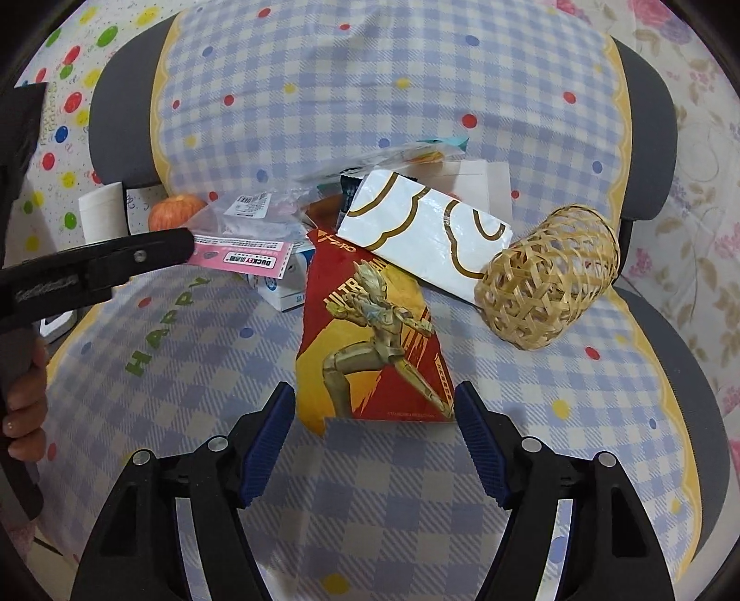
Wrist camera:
> Between point column 550, row 408 and point column 410, row 93, which is further from where the shot was taken?
point column 410, row 93
> Point column 506, row 488 is how far from the camera?
approximately 5.9 centimetres
> How far does point column 396, row 432 lie from the point of view of this shot?
approximately 12.8 centimetres
> camera to point column 348, row 246 distance pls
approximately 18.1 centimetres
> I want to know how far point column 554, row 370 is from the camera.
approximately 16.8 centimetres
> What distance is point column 331, row 187 from the camera at?
approximately 26.0 centimetres
> What is the Euclidean distance between point column 410, row 93 and point column 554, row 370?
approximately 27.0 centimetres
